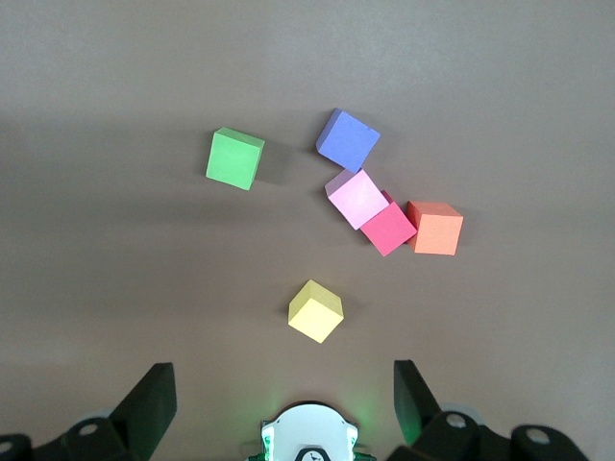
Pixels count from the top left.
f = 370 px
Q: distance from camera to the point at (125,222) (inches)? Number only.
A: 22.2
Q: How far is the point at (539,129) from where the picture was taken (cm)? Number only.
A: 52.7
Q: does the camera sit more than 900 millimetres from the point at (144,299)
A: Nope
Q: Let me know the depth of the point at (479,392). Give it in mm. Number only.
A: 711
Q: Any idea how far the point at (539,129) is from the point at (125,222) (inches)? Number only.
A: 24.6
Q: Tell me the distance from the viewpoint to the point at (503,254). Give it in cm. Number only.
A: 60.2
